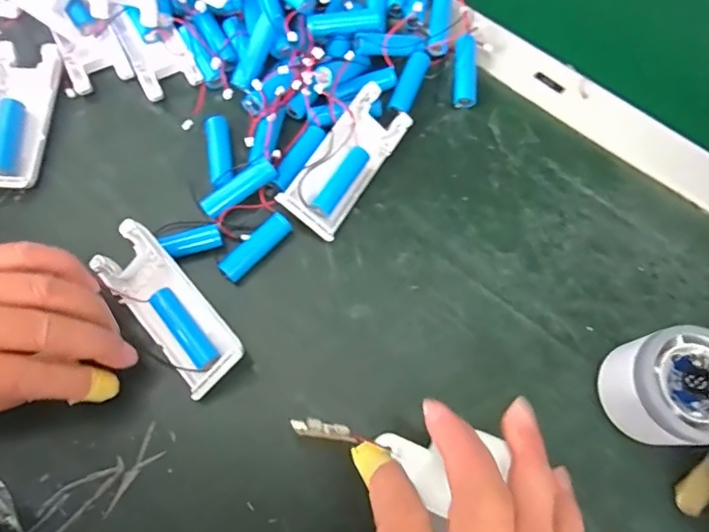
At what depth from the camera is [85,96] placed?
1.174 feet

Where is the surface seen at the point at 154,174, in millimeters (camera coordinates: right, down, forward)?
(-131, -60, 343)

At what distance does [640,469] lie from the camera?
29.7 centimetres

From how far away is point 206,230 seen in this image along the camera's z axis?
0.321 meters

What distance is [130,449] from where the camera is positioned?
0.290 m

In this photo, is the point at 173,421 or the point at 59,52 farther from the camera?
the point at 59,52

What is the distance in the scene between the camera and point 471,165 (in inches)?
14.15

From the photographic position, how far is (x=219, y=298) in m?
0.324

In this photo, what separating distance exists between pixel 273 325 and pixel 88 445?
12.1cm

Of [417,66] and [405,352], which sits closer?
[405,352]

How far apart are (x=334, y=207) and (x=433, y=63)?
0.453 ft

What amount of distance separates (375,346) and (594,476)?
0.143 metres

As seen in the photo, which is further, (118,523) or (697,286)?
(697,286)

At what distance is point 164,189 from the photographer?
0.340 meters

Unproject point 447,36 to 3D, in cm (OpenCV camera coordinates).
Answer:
(6.6, -16.1, 36.8)

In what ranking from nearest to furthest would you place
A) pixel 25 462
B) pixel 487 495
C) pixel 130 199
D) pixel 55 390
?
pixel 487 495, pixel 55 390, pixel 25 462, pixel 130 199

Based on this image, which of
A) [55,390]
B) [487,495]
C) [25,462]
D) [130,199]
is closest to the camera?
[487,495]

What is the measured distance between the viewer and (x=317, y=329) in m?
0.318

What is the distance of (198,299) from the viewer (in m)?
0.302

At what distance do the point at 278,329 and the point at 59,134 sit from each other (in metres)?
0.197

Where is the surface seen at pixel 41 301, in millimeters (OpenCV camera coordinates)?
(-150, 17, 251)

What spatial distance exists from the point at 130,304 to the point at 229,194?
0.089 m

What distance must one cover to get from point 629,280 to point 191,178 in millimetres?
290
